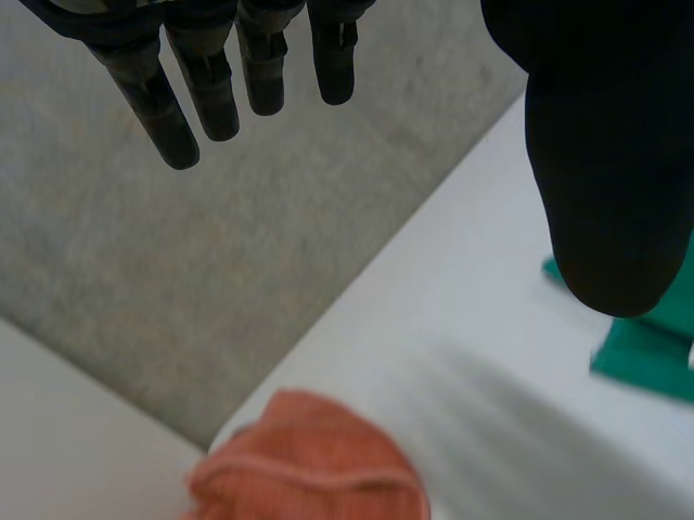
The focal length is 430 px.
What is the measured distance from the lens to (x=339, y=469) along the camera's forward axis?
335 millimetres

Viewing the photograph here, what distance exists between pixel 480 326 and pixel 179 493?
0.453 m

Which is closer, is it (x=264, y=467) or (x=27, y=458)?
(x=264, y=467)

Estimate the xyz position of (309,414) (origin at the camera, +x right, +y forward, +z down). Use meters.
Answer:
(-0.037, 0.412, 0.146)

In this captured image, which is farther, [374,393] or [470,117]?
[470,117]

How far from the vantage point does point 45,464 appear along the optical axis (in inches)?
17.48

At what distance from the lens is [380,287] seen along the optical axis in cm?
60.1

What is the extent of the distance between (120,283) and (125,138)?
0.686ft

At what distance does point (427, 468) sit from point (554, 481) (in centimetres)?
9.5

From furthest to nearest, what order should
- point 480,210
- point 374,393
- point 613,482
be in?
1. point 480,210
2. point 374,393
3. point 613,482

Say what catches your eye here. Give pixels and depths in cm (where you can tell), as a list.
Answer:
- orange cloth (309, 460): 35.2 cm
- towel (646, 346)

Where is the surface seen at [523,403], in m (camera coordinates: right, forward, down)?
(0.116, 0.281, 0.093)

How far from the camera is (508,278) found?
388mm

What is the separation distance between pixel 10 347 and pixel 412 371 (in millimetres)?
525

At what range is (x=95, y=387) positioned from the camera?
0.613 metres

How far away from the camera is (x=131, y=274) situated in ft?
2.052

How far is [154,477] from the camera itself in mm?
544

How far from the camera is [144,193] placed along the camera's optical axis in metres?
0.612
